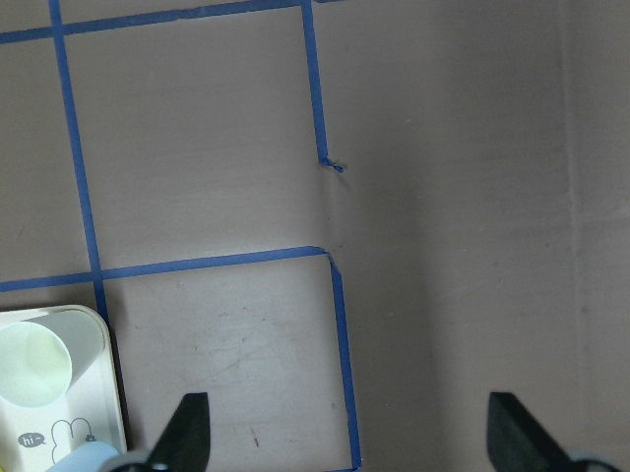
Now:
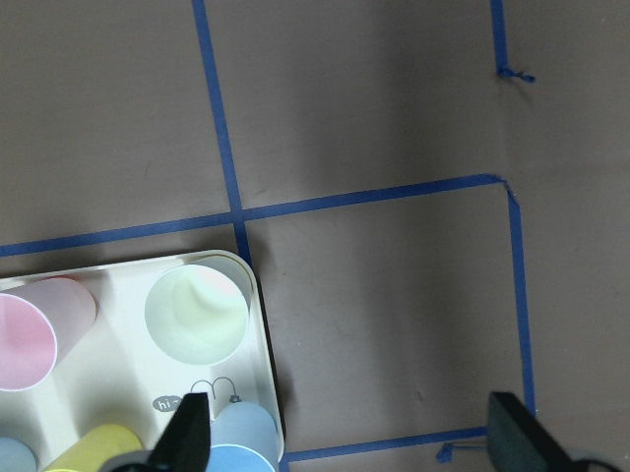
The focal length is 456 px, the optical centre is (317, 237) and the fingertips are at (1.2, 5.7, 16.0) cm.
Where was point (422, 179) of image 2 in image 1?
[258, 249]
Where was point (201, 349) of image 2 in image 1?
[41, 393]
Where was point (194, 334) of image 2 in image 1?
[42, 379]
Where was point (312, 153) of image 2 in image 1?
[162, 224]
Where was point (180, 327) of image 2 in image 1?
[29, 373]
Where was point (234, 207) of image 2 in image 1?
[94, 268]
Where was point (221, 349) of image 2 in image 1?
[54, 394]
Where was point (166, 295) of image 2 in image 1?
[17, 344]
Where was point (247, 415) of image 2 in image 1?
[92, 454]
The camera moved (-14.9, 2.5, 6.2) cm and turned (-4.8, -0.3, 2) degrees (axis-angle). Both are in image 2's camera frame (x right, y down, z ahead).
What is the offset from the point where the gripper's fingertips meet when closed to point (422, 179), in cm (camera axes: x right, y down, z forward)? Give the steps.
Match in image 1: (258, 249)
Lens distortion: small
Corrected for the turn = (258, 249) rotated by (4.8, 0.3, -2) degrees = (260, 213)
Parallax in x = 260 - 422 = -162 px
Pixels from centre = 260 - 317 = -57 px
Depth = (focal length * move right - pixels from centre * move ahead) / parallax = (456 * (-14.9) - (-57) * 6.2) / (-162) = (-6794.4 - (-353.4)) / (-162) = -6441 / (-162) = 39.8 cm
Right of the camera = (x - centre x) * depth / focal length = (422 - 317) * 39.8 / 456 = 9.2 cm
Down from the camera = (y - centre y) * depth / focal length = (179 - 237) * 39.8 / 456 = -5.1 cm
Offset = (right, down, depth) - fingertips = (9.2, -5.1, 39.8) - (1.2, 5.7, 16.0) = (8.0, -10.8, 23.8) cm
Between the fingers? no
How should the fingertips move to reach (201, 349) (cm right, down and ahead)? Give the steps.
Match in image 1: (41, 393)
Lens distortion: small
Corrected for the turn = (41, 393) rotated by (4.8, 0.3, -2) degrees = (56, 360)
Parallax in x = 56 - 201 = -145 px
Pixels from centre = 56 - 317 = -261 px
Depth = (focal length * move right - pixels from centre * move ahead) / parallax = (456 * (-14.9) - (-261) * 6.2) / (-145) = (-6794.4 - (-1618.2)) / (-145) = -5176.2 / (-145) = 35.7 cm
Right of the camera = (x - centre x) * depth / focal length = (201 - 317) * 35.7 / 456 = -9.1 cm
Down from the camera = (y - centre y) * depth / focal length = (349 - 237) * 35.7 / 456 = 8.8 cm
Offset = (right, down, depth) - fingertips = (-9.1, 8.8, 35.7) - (1.2, 5.7, 16.0) = (-10.3, 3.1, 19.7) cm
Between the fingers? no
